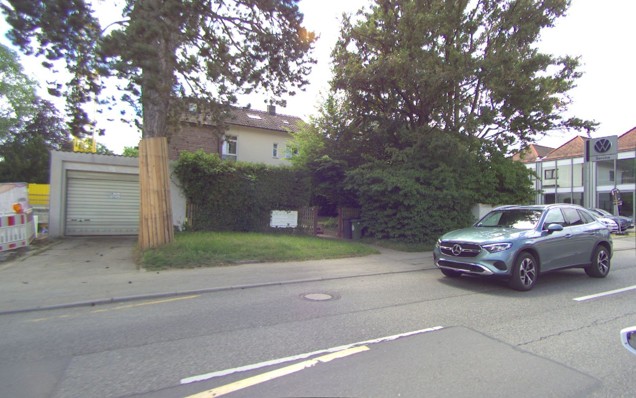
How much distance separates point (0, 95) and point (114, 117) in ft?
240

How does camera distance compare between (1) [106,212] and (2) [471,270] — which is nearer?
(2) [471,270]

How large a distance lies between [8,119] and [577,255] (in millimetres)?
84378

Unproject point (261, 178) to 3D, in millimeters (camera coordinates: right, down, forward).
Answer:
(-2575, -950, 14149)

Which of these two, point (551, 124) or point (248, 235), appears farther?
point (551, 124)

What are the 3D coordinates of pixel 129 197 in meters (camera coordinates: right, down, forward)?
(-7.68, -0.17, 13.14)

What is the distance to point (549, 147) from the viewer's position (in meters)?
41.7

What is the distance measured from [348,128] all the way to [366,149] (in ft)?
4.52

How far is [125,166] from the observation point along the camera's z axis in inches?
507

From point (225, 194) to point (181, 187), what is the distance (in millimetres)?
1774

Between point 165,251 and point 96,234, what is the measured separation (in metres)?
5.36

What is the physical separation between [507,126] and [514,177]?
2339 millimetres

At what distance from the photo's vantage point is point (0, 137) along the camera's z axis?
6746cm

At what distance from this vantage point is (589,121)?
40.8 feet

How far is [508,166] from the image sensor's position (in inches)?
498

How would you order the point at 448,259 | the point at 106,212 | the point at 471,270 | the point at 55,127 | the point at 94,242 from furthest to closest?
the point at 55,127 → the point at 106,212 → the point at 94,242 → the point at 471,270 → the point at 448,259

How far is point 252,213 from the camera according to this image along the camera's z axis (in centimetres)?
1394

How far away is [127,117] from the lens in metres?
11.5

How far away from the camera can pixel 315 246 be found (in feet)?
33.2

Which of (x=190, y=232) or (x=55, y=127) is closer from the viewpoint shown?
(x=190, y=232)

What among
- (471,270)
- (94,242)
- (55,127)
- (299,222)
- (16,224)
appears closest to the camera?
(471,270)

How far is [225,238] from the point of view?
405 inches

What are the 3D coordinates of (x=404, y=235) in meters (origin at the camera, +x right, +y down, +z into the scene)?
(3.21, 1.25, 12.44)
